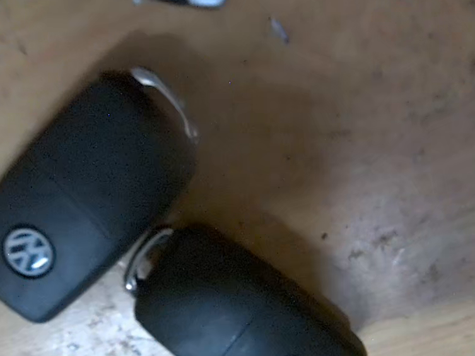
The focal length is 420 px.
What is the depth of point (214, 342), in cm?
10.7
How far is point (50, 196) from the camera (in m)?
0.101
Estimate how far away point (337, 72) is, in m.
0.106
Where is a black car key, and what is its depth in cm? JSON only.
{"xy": [102, 172], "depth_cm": 9.9}
